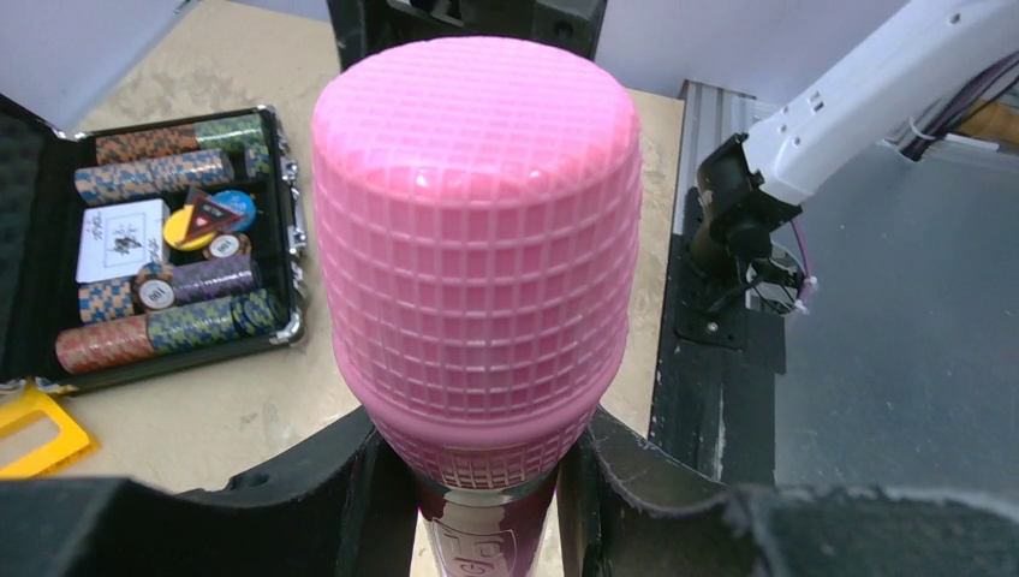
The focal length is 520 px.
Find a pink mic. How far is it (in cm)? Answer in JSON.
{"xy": [476, 131], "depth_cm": 5.6}
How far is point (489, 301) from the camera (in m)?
0.06
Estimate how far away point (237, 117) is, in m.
0.56
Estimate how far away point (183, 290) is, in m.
0.46
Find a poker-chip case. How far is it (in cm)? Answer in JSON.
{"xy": [43, 204], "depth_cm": 49.4}
